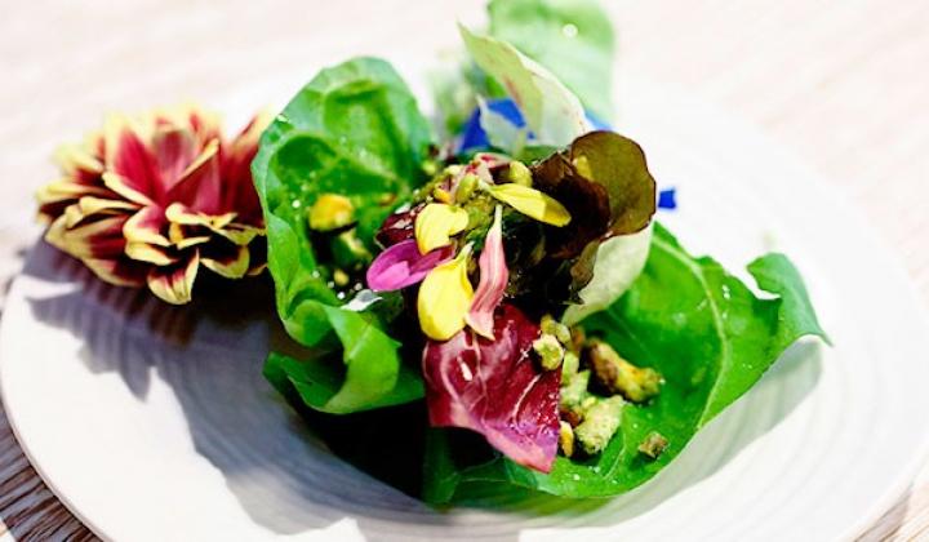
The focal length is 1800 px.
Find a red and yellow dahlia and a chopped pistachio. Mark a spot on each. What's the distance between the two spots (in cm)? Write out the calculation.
Red and yellow dahlia: at (159, 203), depth ≈ 45.0 cm
Chopped pistachio: at (622, 374), depth ≈ 44.1 cm
Difference in the image plane ≈ 12.3 cm
Depth difference = 45.0 − 44.1 = 0.9 cm
Total distance = √(difference in the image plane² + depth difference²) = √(12.3² + 0.9²) = 12.3 cm
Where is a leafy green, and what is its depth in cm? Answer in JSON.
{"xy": [680, 349], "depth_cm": 44.7}
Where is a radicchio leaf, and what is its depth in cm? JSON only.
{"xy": [497, 389], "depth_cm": 39.2}
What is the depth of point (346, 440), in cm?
42.5
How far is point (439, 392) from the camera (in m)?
0.39
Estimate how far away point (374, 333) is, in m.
0.39
